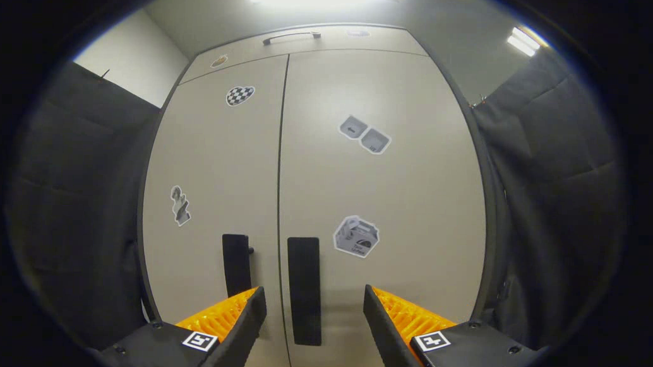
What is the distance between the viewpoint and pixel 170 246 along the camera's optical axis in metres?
0.22

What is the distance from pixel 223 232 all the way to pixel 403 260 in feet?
0.70

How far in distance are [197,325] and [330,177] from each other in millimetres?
199

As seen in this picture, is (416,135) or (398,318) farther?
(416,135)

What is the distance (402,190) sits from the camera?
0.21 m

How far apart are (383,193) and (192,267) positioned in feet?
0.89

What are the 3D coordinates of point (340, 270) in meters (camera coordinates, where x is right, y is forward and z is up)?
(0.016, 0.200, -0.105)

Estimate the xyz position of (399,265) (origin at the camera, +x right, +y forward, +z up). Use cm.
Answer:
(8.1, 19.4, -9.9)

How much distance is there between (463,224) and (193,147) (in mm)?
383

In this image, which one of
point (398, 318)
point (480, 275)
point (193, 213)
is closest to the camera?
point (398, 318)

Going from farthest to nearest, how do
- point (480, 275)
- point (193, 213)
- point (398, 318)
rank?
point (193, 213), point (480, 275), point (398, 318)

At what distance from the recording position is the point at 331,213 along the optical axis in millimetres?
216

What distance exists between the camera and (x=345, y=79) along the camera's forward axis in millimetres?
263

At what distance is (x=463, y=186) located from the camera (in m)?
0.21

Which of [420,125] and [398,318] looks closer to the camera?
[398,318]

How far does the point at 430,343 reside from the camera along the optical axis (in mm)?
52

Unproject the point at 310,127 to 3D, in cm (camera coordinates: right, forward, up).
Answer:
(-1.9, 24.5, 7.9)

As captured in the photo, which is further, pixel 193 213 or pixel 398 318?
pixel 193 213

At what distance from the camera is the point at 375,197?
21.6cm

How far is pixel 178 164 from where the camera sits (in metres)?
0.25

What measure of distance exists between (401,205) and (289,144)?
15.3 cm

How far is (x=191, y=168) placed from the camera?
0.25m

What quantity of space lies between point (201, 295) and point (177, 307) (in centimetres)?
7.6
